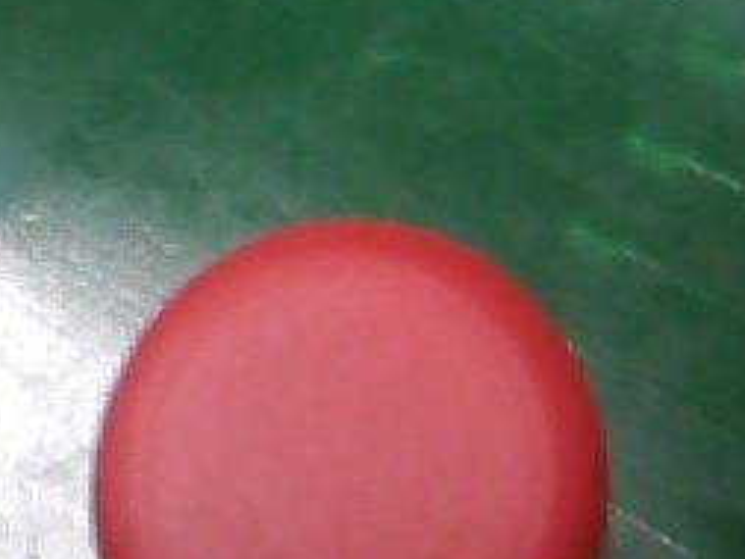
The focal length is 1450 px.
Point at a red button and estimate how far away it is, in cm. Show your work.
Location: (354, 463)
Edge pixels: (98, 489), (605, 489)
Size in the image = 605 - 98 = 507 px
Actual size: about 3.9 cm
Depth = focal length * actual size / size in the image = 1450 * 3.9 / 507 = 11.2 cm
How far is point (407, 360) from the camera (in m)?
0.11
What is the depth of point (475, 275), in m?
0.12
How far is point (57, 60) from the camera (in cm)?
20.0
